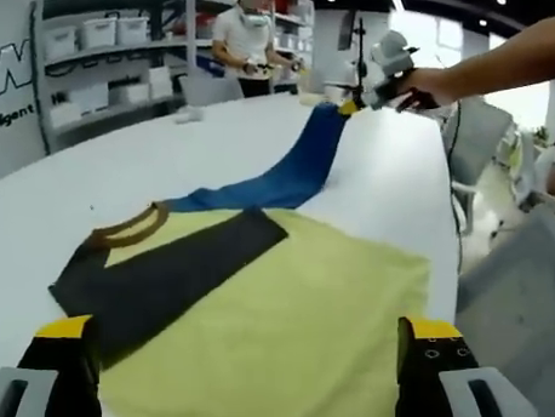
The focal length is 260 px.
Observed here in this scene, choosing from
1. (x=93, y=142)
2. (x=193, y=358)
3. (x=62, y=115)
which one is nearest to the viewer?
(x=193, y=358)

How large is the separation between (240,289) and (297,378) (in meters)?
0.122

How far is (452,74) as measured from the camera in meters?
0.303

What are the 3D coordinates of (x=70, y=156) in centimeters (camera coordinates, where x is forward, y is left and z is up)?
(64.4, 68.4, 17.3)

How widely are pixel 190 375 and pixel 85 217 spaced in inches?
13.83

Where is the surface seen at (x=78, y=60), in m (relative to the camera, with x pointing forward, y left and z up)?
(1.605, 1.875, 1.450)

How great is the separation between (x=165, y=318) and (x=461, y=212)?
107.9cm

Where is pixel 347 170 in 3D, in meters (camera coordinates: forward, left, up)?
(0.590, -0.166, 0.089)

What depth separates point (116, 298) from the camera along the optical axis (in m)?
0.236

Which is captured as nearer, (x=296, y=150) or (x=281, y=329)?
(x=281, y=329)

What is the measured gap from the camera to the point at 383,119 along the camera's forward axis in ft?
4.049

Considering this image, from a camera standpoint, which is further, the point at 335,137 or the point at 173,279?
the point at 335,137

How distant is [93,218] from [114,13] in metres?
2.784

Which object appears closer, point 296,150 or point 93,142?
point 296,150

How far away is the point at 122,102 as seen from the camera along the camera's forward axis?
194.7 cm

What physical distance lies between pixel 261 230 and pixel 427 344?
304 millimetres

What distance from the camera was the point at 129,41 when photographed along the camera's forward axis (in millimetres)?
1565

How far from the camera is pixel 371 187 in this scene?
0.521 m

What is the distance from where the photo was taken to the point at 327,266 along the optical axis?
1.047 feet

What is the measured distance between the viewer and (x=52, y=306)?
20.7 cm

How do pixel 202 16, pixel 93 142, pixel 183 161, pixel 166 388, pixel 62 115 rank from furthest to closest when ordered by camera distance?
pixel 202 16 > pixel 62 115 > pixel 93 142 > pixel 183 161 > pixel 166 388

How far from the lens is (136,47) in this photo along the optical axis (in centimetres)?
161.7

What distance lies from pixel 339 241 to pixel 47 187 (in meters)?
0.685
